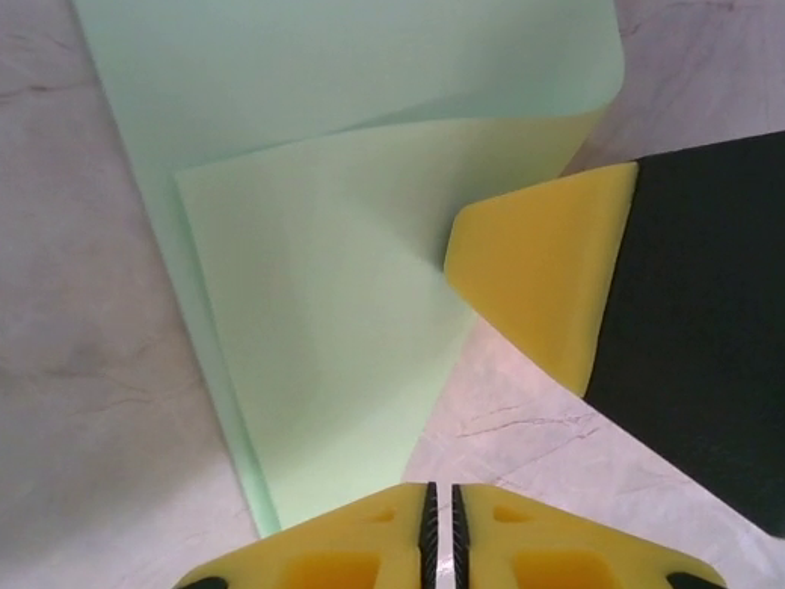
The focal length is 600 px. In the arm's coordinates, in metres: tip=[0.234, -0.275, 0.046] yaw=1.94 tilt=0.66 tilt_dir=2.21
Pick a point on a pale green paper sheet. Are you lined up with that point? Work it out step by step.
Pale green paper sheet: at (242, 38)
Where the gripper would land if lowered vertically: (353, 435)
Gap right in the picture ≈ -0.015 m
Gap up in the picture ≈ 0.071 m
Picture right, in the arm's axes = (cos(yaw), sin(yaw)) = (cos(1.94), sin(1.94)) = (-0.361, 0.933)
Picture up, in the arm's axes = (-sin(yaw), cos(yaw)) = (-0.933, -0.361)
Move = gap right * picture right + gap up * picture up = -0.015 * (-0.361, 0.933) + 0.071 * (-0.933, -0.361) = (-0.061, -0.040) m
Goal = tip + move = (0.234, -0.275) + (-0.061, -0.040) = (0.173, -0.315) m
Distance to move = sqrt((-0.061)^2 + (-0.040)^2) = 0.073 m
Lined up (within 0.02 m)? 0.073 >= 0.02, so no
